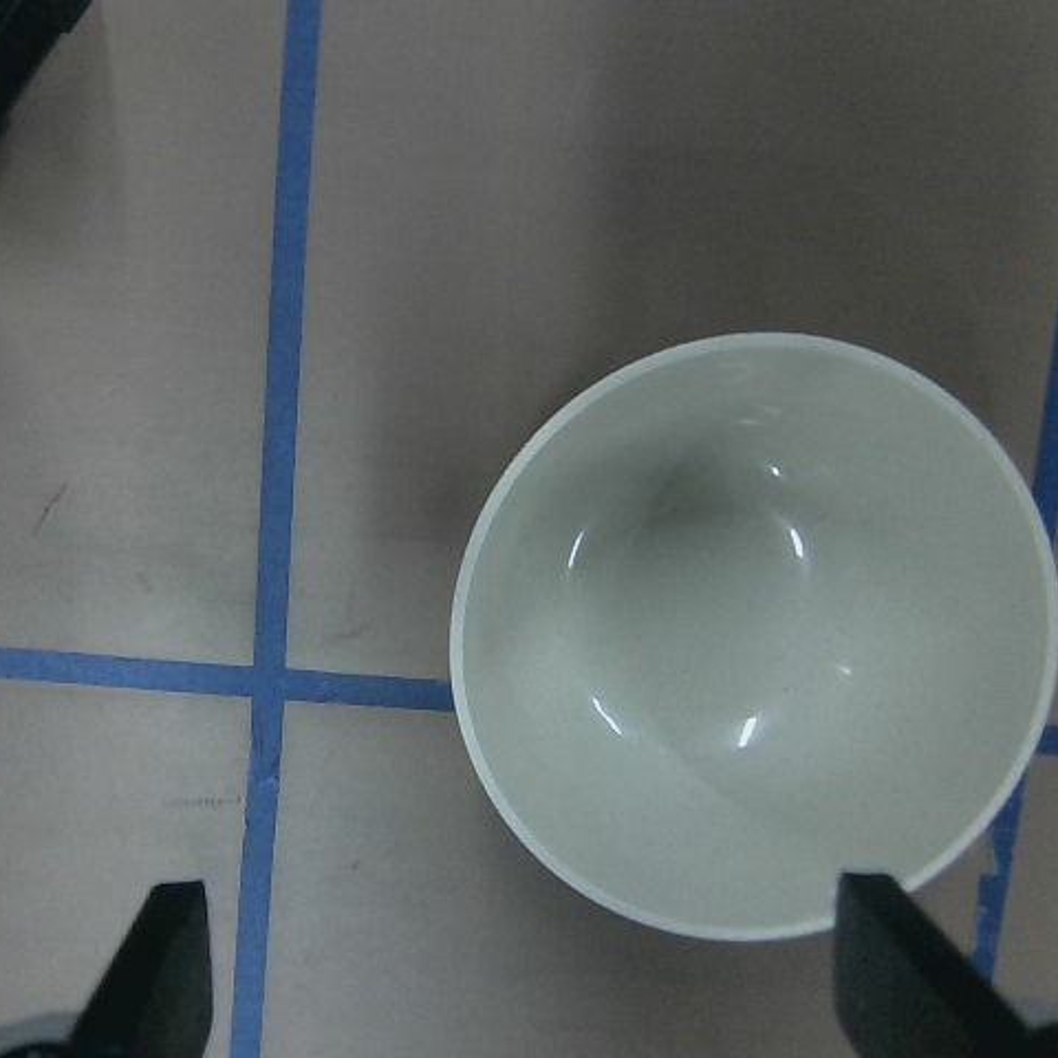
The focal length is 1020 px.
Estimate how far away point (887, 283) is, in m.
0.270
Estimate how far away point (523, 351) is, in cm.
26.9
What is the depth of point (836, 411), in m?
0.256
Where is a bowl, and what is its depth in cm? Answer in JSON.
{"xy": [759, 635], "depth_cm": 28.1}
